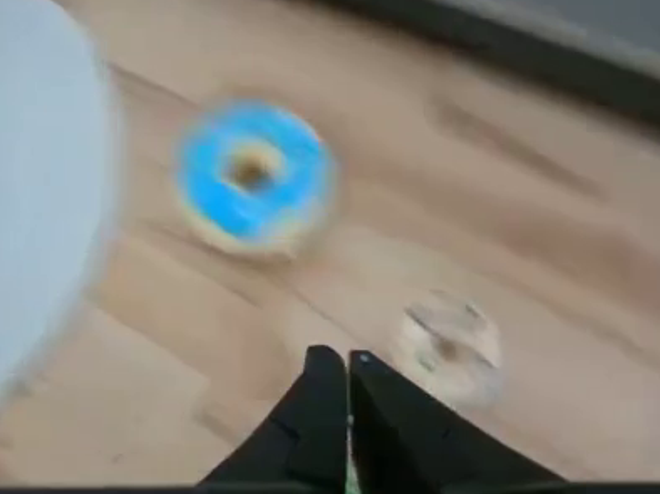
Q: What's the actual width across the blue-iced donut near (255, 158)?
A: 7.8 centimeters
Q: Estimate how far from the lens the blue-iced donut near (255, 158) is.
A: 27.5 centimeters
